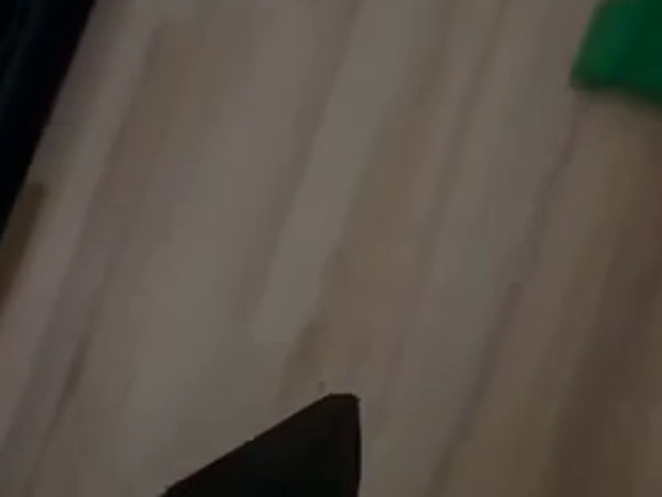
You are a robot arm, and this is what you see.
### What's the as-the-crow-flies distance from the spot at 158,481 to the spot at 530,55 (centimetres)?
The spot at 158,481 and the spot at 530,55 are 19.0 cm apart.

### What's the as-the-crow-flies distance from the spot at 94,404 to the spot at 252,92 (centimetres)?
The spot at 94,404 and the spot at 252,92 are 12.8 cm apart.

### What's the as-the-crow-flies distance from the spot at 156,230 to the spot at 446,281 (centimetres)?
The spot at 156,230 and the spot at 446,281 are 12.2 cm apart.

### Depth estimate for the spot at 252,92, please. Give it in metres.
The depth of the spot at 252,92 is 0.310 m.

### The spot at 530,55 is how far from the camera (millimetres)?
The spot at 530,55 sits 252 mm from the camera.

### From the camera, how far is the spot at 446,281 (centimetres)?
Measured from the camera, the spot at 446,281 is 24.7 cm away.

